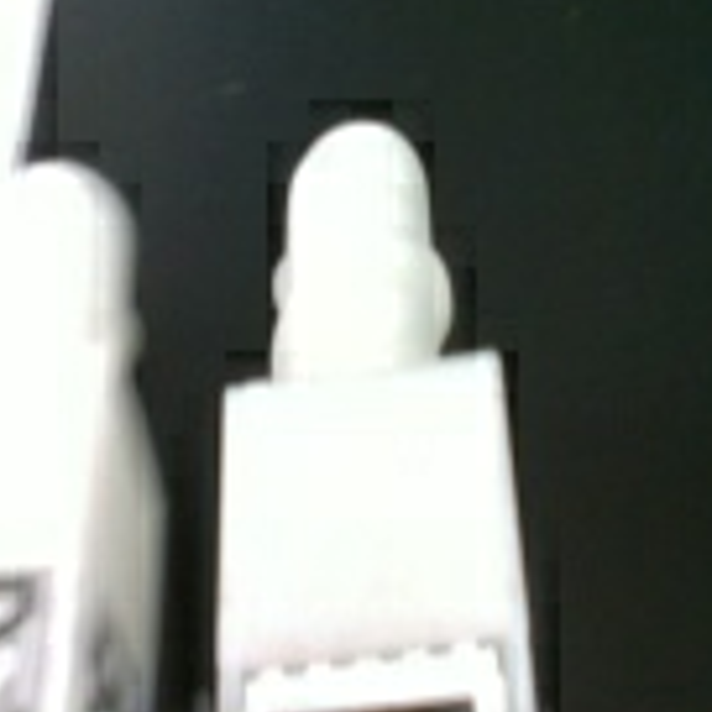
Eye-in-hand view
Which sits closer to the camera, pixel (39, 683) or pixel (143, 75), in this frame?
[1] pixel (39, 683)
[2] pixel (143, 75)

[1]

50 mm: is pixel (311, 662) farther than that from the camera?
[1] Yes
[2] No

[1]

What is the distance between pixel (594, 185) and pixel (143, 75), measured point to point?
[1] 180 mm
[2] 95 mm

[2]

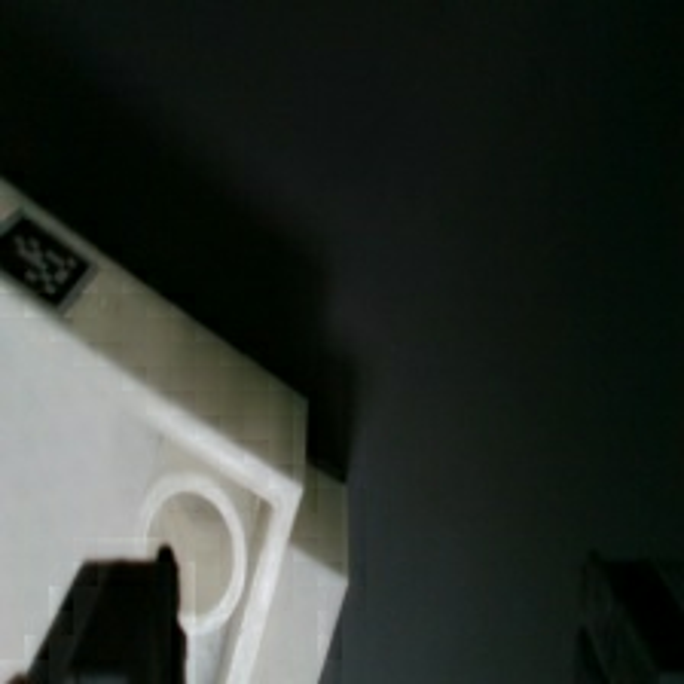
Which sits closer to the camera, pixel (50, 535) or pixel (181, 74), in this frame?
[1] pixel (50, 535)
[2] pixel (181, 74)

[2]

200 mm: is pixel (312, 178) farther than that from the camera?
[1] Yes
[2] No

[2]

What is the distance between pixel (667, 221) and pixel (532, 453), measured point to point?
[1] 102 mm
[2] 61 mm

[2]

